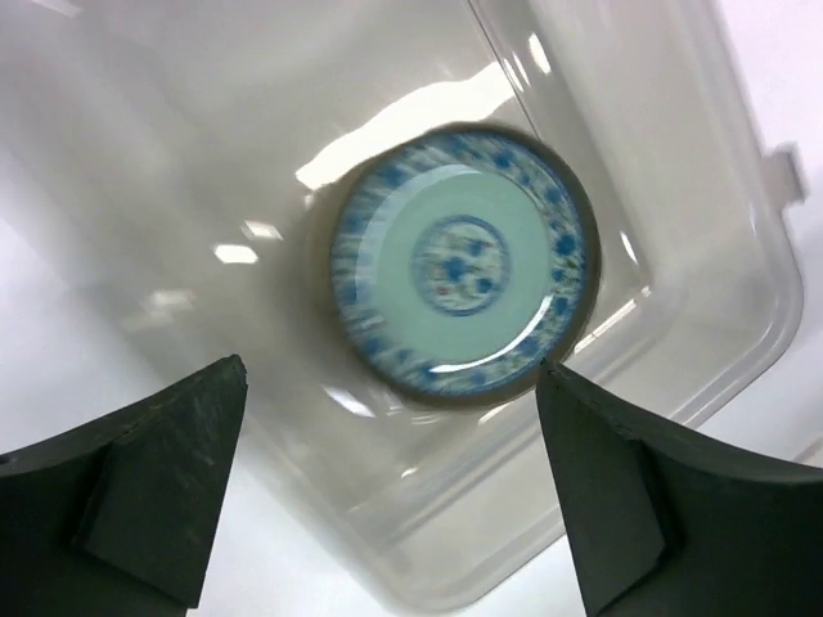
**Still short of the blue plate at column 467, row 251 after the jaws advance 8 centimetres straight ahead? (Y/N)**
Y

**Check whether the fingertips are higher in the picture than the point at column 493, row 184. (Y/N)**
N.

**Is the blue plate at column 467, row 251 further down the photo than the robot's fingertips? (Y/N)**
N.

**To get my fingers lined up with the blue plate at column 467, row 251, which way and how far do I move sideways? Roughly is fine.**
The off-center distance of the blue plate at column 467, row 251 from the gripper centerline is 4 centimetres right.

